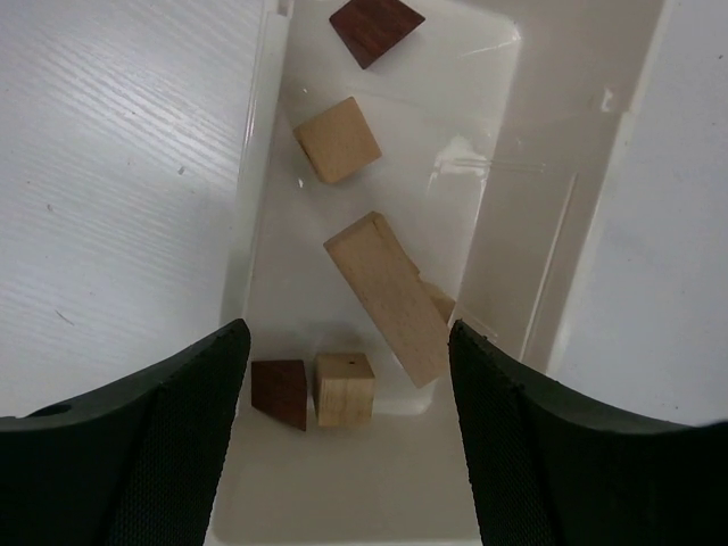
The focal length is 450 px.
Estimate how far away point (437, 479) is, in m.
0.24
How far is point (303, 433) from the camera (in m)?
0.25
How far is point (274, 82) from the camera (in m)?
0.14
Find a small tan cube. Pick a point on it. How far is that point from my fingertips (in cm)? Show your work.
Where the fingertips would meet: pixel (345, 327), depth ≈ 14.9 cm
Small tan cube: pixel (337, 141), depth ≈ 20.4 cm
Forward = object depth - fingertip depth = 20.4 - 14.9 = 5.5 cm
Right of the fingertips ≈ -0.6 cm
Down from the fingertips ≈ -7.9 cm
Straight-line distance = sqrt(forward^2 + right^2 + down^2) = sqrt(5.5^2 + (-0.6)^2 + (-7.9)^2) = 9.6 cm
